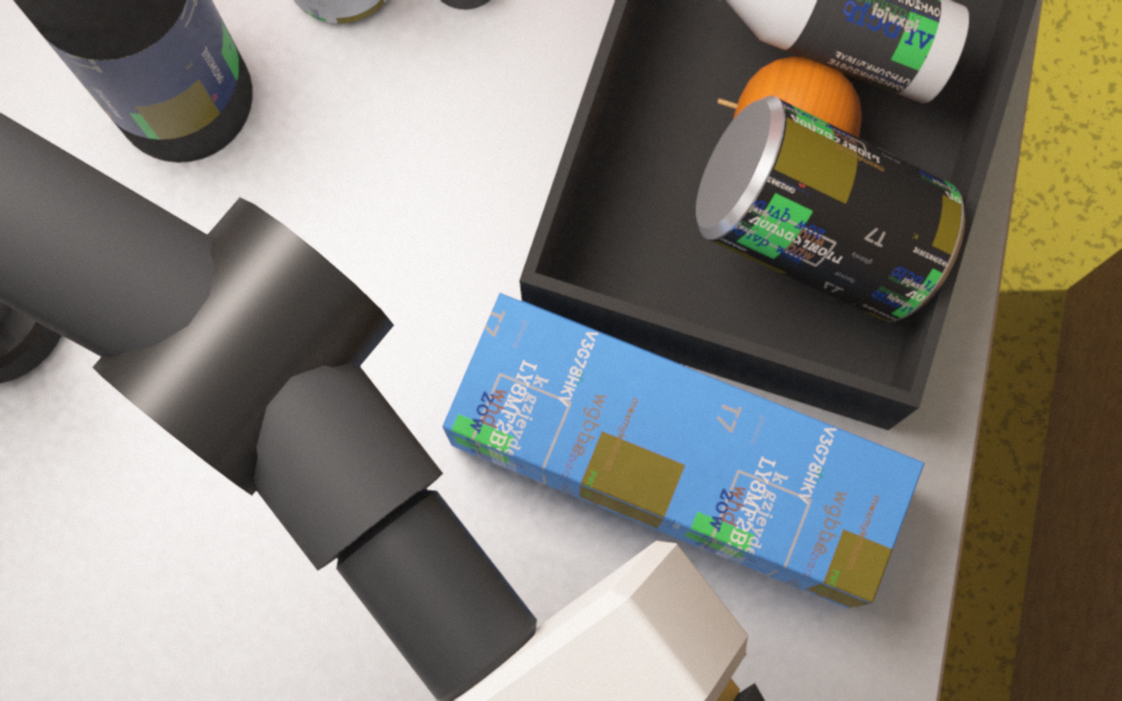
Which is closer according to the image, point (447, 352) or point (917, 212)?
point (917, 212)

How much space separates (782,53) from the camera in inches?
34.71

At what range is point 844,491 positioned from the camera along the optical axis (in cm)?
76.9

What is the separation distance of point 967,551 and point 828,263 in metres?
1.08

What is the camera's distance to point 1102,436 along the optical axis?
1586mm

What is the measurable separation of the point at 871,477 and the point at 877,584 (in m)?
0.05

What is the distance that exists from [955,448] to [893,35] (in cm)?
21.5

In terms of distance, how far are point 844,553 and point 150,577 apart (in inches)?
13.77

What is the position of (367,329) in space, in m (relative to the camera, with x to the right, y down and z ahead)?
(-0.060, -0.007, 0.504)

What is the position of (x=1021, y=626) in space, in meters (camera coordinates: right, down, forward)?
(0.493, 0.296, 1.741)

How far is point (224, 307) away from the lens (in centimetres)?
48.6

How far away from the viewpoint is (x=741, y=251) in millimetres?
768

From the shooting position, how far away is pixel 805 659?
2.699 feet

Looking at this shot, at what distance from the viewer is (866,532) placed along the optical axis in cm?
76.5

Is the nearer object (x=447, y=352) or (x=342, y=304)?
(x=342, y=304)

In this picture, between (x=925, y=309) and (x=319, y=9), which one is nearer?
(x=925, y=309)

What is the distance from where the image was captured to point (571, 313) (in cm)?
81.7

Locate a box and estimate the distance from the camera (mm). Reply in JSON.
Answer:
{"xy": [682, 453], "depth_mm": 773}
